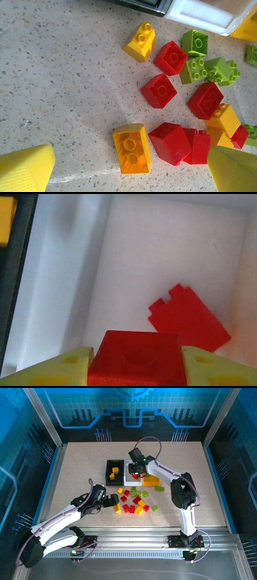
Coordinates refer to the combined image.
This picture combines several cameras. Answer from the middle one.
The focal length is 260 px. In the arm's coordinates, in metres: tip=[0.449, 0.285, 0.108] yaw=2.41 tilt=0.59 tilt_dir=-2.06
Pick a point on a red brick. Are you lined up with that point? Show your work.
Red brick: pixel (137, 384)
Where the gripper would land: (137, 361)
Error right in the image ≈ 0.003 m
Error up in the image ≈ -0.001 m
Image right, in the arm's axes = (cos(yaw), sin(yaw)) = (cos(2.41), sin(2.41)) = (-0.744, 0.668)
Image up, in the arm's axes = (-sin(yaw), cos(yaw)) = (-0.668, -0.744)
Move = error right × image right + error up × image up = 0.003 × (-0.744, 0.668) + (-0.001) × (-0.668, -0.744) = (-0.002, 0.003) m
Goal = tip + move = (0.449, 0.285) + (-0.002, 0.003) = (0.447, 0.288) m
Length of the move = √((-0.002)² + 0.003²) = 0.004 m
Lined up (within 0.02 m)? 0.004 < 0.02, so yes
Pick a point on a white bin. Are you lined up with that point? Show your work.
White bin: pixel (77, 206)
Where the gripper would land: (137, 361)
Error right in the image ≈ -0.037 m
Error up in the image ≈ 0.073 m
Image right, in the arm's axes = (cos(yaw), sin(yaw)) = (cos(2.41), sin(2.41)) = (-0.744, 0.668)
Image up, in the arm's axes = (-sin(yaw), cos(yaw)) = (-0.668, -0.744)
Move = error right × image right + error up × image up = -0.037 × (-0.744, 0.668) + 0.073 × (-0.668, -0.744) = (-0.021, -0.079) m
Goal = tip + move = (0.449, 0.285) + (-0.021, -0.079) = (0.428, 0.206) m
Length of the move = √((-0.021)² + (-0.079)²) = 0.082 m
Lined up (within 0.02 m)? 0.082 ≥ 0.02, so no
